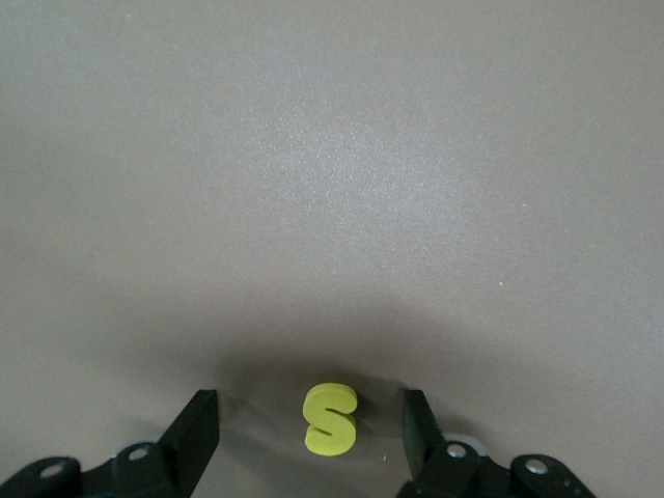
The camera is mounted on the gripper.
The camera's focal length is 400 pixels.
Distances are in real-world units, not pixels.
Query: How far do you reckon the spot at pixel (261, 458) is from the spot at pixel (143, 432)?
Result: 1.9 inches
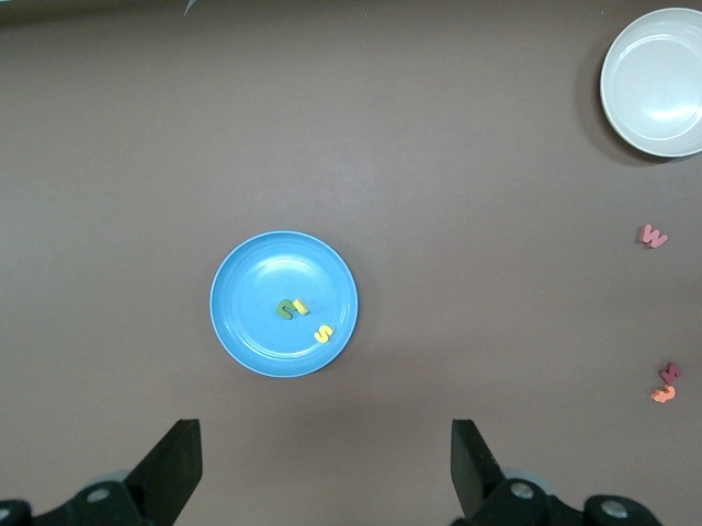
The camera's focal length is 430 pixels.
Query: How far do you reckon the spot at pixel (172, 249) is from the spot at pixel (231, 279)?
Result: 3.8 inches
